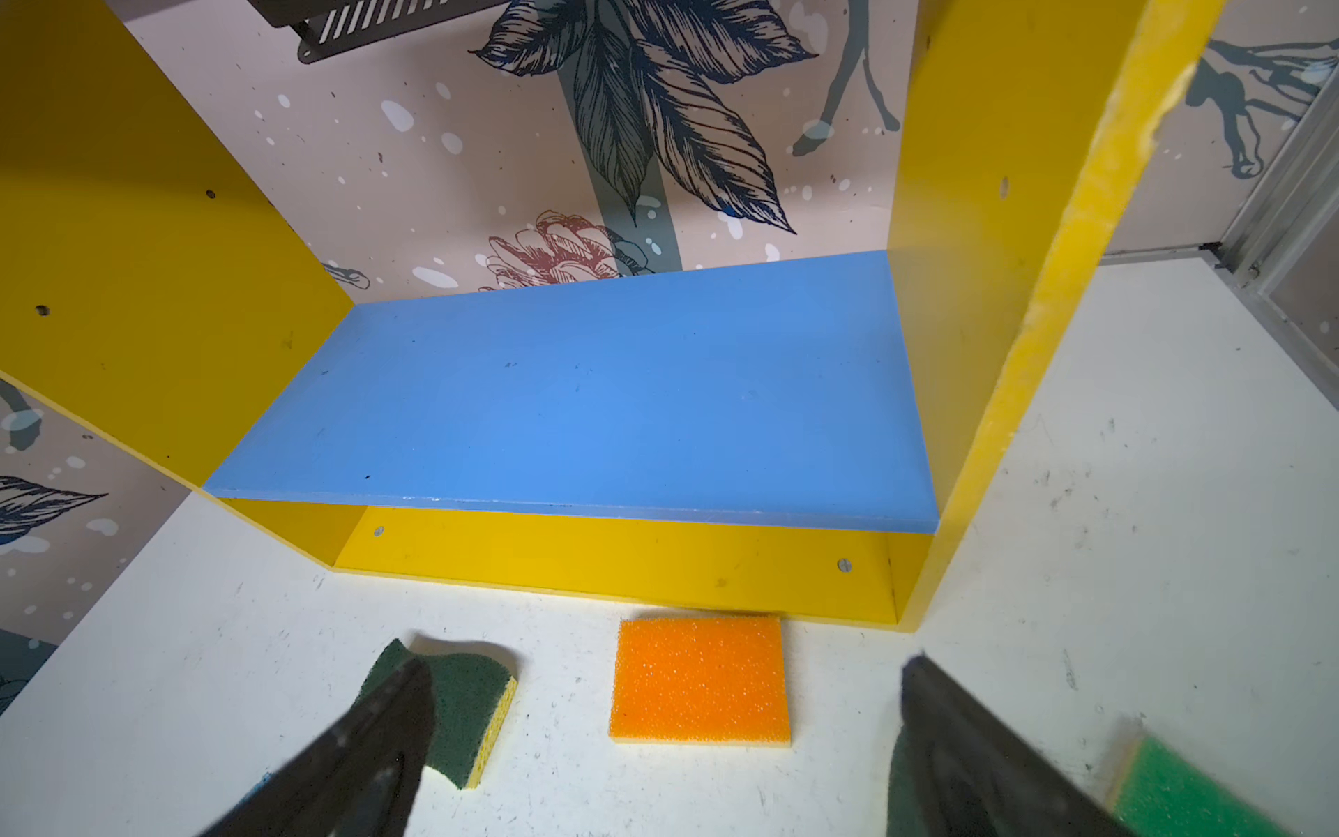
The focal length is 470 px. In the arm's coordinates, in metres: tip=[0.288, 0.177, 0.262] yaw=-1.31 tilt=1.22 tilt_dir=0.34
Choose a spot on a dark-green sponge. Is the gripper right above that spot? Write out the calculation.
Dark-green sponge: pixel (471, 681)
Going straight down, the gripper lands at: (758, 816)
Gap right in the picture ≈ -0.194 m
Gap up in the picture ≈ 0.071 m
Picture right, in the arm's axes = (cos(yaw), sin(yaw)) = (cos(-1.31), sin(-1.31)) = (0.258, -0.966)
Picture up, in the arm's axes = (-sin(yaw), cos(yaw)) = (0.966, 0.258)
Move = gap right × picture right + gap up × picture up = -0.194 × (0.258, -0.966) + 0.071 × (0.966, 0.258) = (0.019, 0.206) m
New position = tip + move = (0.288, 0.177) + (0.019, 0.206) = (0.307, 0.383) m
Length of the move = √(0.019² + 0.206²) = 0.207 m
Lined up (within 0.02 m)? 0.207 ≥ 0.02, so no
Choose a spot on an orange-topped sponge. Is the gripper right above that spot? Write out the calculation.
Orange-topped sponge: pixel (699, 672)
Going straight down, the gripper lands at: (758, 816)
Gap right in the picture ≈ -0.028 m
Gap up in the picture ≈ 0.069 m
Picture right, in the arm's axes = (cos(yaw), sin(yaw)) = (cos(-1.31), sin(-1.31)) = (0.258, -0.966)
Picture up, in the arm's axes = (-sin(yaw), cos(yaw)) = (0.966, 0.258)
Move = gap right × picture right + gap up × picture up = -0.028 × (0.258, -0.966) + 0.069 × (0.966, 0.258) = (0.059, 0.045) m
New position = tip + move = (0.288, 0.177) + (0.059, 0.045) = (0.347, 0.222) m
Length of the move = √(0.059² + 0.045²) = 0.074 m
Lined up (within 0.02 m)? 0.074 ≥ 0.02, so no
